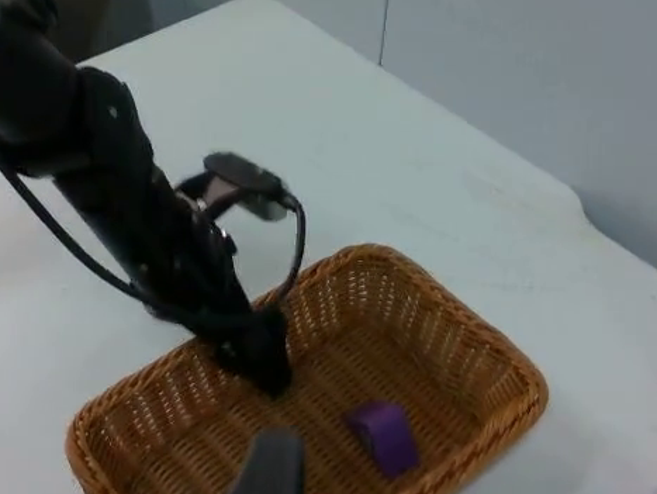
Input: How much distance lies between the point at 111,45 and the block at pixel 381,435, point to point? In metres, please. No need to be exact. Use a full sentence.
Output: In the real scene, the point at 111,45 and the block at pixel 381,435 are separated by 1.17 meters, point to point.
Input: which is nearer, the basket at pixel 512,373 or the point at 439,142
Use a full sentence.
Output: Of the basket at pixel 512,373 and the point at 439,142, the shallower in depth is the basket at pixel 512,373.
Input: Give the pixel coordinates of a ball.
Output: I can't find the ball in this picture.
